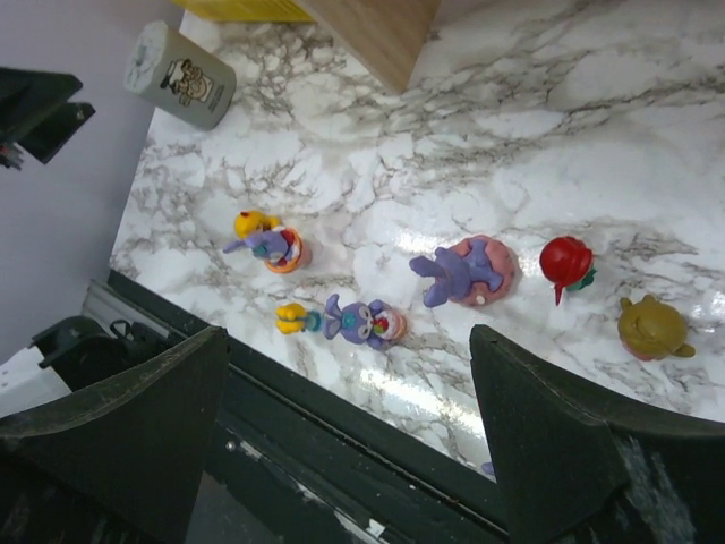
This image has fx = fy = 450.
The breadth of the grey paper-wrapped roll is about 0.096m.
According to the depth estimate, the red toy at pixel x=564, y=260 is 0.298m from the camera.
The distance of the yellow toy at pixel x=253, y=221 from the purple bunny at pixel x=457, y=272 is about 0.254m.
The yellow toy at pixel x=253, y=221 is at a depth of 0.496m.
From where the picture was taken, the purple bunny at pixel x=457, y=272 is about 0.344m away.
